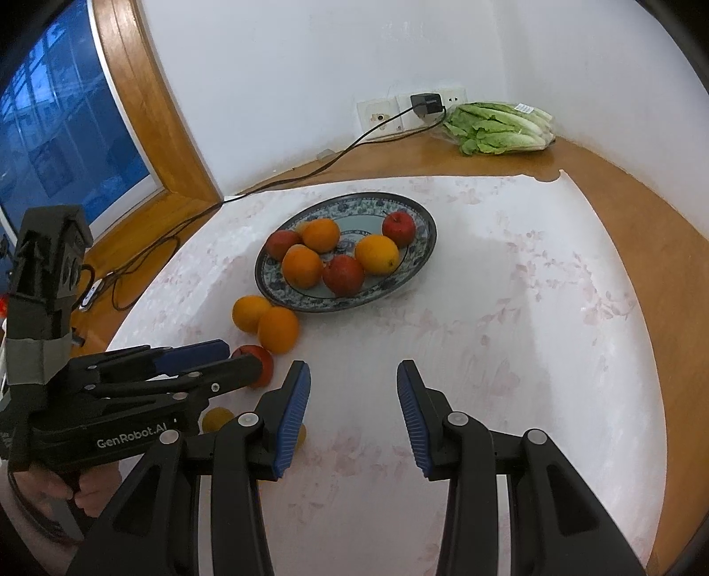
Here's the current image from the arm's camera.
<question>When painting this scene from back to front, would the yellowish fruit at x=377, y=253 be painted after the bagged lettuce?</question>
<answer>yes</answer>
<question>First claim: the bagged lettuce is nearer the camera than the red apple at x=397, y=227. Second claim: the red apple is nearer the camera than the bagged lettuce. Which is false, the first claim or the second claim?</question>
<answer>the first claim</answer>
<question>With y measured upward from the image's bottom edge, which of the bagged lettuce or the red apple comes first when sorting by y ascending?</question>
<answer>the red apple</answer>
